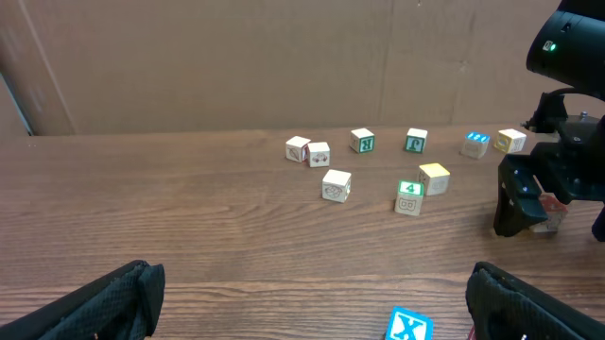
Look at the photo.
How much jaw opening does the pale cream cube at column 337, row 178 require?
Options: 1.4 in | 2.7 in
1.4 in

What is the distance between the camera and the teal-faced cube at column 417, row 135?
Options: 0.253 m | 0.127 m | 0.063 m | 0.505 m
0.505 m

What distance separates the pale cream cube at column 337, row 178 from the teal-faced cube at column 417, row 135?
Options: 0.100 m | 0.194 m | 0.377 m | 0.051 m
0.194 m

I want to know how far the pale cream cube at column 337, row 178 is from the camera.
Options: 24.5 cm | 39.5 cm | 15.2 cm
39.5 cm

